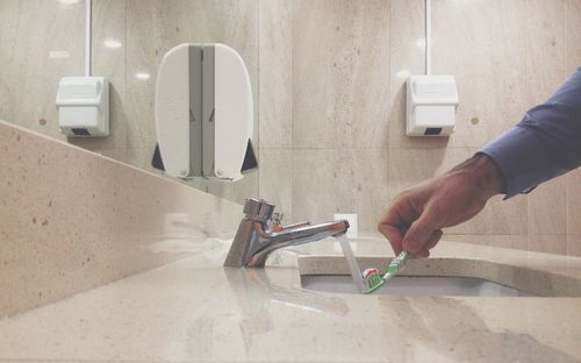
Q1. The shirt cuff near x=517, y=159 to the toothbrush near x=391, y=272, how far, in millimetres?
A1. Approximately 195 mm

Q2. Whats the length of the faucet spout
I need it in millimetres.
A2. Approximately 161 mm

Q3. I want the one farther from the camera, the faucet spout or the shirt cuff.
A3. The faucet spout

